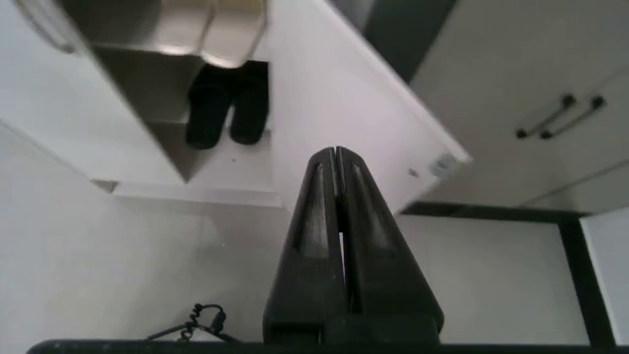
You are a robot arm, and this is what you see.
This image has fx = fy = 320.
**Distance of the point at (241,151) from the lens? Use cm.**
Looks like 98.3 cm.

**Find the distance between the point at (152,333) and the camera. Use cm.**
It's roughly 88.0 cm from the lens.

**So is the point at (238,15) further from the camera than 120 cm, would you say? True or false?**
False

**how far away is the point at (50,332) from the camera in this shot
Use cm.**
About 85.7 cm from the camera.

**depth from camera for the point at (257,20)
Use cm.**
I'd estimate 53.9 cm.

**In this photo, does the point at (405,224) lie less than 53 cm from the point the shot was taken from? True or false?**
False

